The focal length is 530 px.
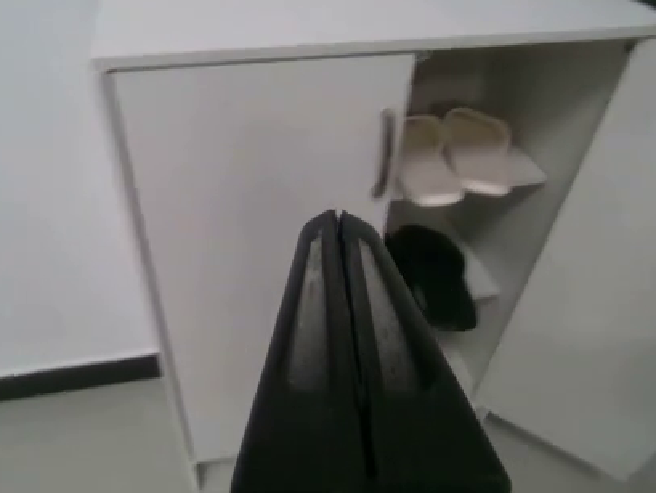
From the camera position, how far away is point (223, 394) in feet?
2.006

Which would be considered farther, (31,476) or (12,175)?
(31,476)

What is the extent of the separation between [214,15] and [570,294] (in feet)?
1.637

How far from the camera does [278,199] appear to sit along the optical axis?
0.444m

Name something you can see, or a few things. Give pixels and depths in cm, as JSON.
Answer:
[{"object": "cream slippers", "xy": [457, 153], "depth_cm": 61.8}, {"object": "closed door", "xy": [263, 212], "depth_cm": 44.9}]

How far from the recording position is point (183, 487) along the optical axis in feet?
2.718

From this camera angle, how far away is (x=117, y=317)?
2.771 feet

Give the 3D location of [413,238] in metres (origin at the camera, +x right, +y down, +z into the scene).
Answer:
(0.123, -0.012, 0.785)

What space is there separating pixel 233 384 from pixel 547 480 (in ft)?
2.010

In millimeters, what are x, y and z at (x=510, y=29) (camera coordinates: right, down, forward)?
(138, -164, 409)

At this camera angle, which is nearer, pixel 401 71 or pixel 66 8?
pixel 401 71

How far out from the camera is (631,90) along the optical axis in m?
0.485

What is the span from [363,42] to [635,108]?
0.921ft

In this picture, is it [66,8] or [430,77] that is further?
[430,77]

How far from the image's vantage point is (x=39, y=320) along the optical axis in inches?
31.76

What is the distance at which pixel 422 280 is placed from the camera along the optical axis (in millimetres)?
734

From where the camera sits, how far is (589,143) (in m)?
0.553

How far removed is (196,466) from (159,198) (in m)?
0.475
